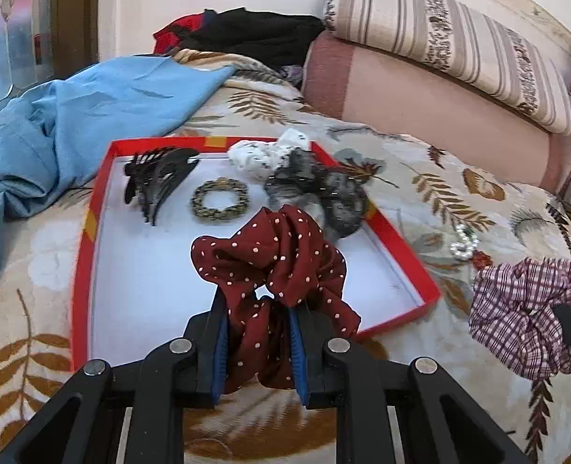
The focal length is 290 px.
Prompt: Which is nearer to us in this shot, the spot at (448, 60) or the spot at (46, 284)?
Response: the spot at (46, 284)

Prompt: Relative to the camera, is the spot at (505, 257) nearer than the spot at (488, 189)? Write 1 for yes and 0 for no.
Response: 1

Prompt: Distance of the spot at (309, 196) from the lens in centimetres?
Response: around 25.3 cm

Prompt: From where this photo was taken, how far away is the spot at (190, 83) in centimetres?
Response: around 48.7 cm

Prompt: Please tell me the depth of the spot at (210, 222) as seen from the camera. (Unit: centimetres)
Response: around 24.7 cm

